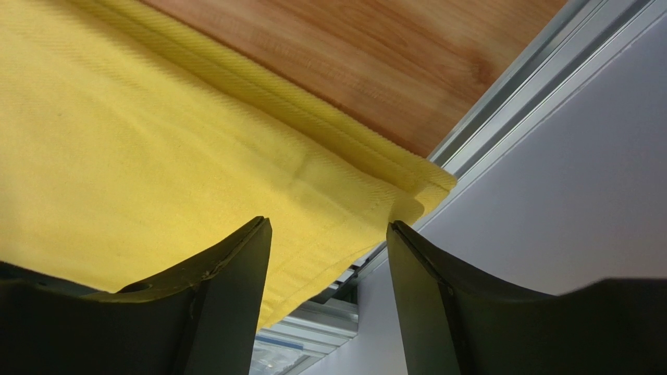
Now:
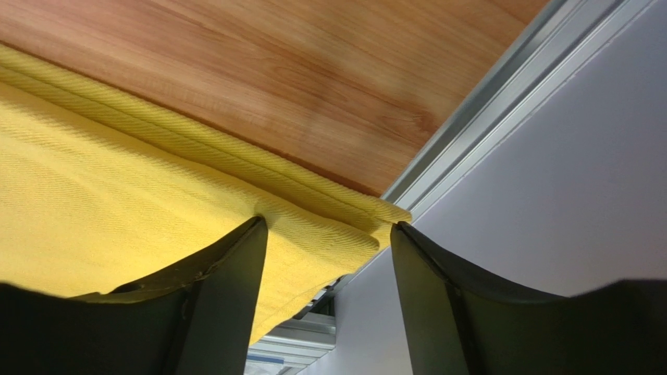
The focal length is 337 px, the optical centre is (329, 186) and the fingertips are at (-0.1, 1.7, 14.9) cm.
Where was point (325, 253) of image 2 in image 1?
[369, 214]
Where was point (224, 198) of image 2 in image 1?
[272, 149]
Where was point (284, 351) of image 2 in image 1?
[304, 336]
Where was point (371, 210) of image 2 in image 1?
[417, 171]
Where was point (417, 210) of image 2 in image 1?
[465, 178]
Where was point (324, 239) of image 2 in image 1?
[370, 197]
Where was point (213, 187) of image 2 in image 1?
[264, 135]
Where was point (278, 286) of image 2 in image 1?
[313, 253]
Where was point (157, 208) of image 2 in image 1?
[205, 159]
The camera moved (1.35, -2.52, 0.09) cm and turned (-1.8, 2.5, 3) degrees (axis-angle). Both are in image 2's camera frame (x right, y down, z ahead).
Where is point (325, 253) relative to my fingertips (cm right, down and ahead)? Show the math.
In image 1: (369, 214)
Lens distortion: small
With the camera's turn undone = (369, 214) rotated by (1.8, -2.5, -3) degrees = (355, 202)
Parallax in y = 202 - 253 = -51 px
Pixels from centre = 202 - 186 = 16 px
Depth = (focal length * move down - pixels from centre * move ahead) / parallax = (337 * (-2.52) - 16 * 0.09) / (-51) = (-849.24 - 1.44) / (-51) = -850.68 / (-51) = 16.7 cm
Right of the camera = (x - centre x) * depth / focal length = (325 - 329) * 16.7 / 337 = -0.2 cm
Down from the camera = (y - centre y) * depth / focal length = (253 - 186) * 16.7 / 337 = 3.3 cm
From the fingertips = (right, down, depth) - fingertips = (-0.2, 3.3, 16.7) - (-0.1, 1.7, 14.9) = (-0.1, 1.6, 1.8) cm
Would closing now pinch that exact spot? no
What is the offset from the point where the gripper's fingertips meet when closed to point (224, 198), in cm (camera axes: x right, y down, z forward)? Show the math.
In image 1: (272, 149)
Lens distortion: small
With the camera's turn undone = (272, 149) rotated by (1.8, -2.5, -3) degrees = (254, 141)
Parallax in y = 141 - 198 = -57 px
Pixels from centre = 141 - 186 = -45 px
Depth = (focal length * move down - pixels from centre * move ahead) / parallax = (337 * (-2.52) - (-45) * 0.09) / (-57) = (-849.24 - (-4.05)) / (-57) = -845.19 / (-57) = 14.8 cm
Right of the camera = (x - centre x) * depth / focal length = (224 - 329) * 14.8 / 337 = -4.6 cm
Down from the camera = (y - centre y) * depth / focal length = (198 - 186) * 14.8 / 337 = 0.5 cm
From the fingertips = (right, down, depth) - fingertips = (-4.6, 0.5, 14.8) - (-0.1, 1.7, 14.9) = (-4.5, -1.2, -0.1) cm
Would closing now pinch that exact spot? maybe
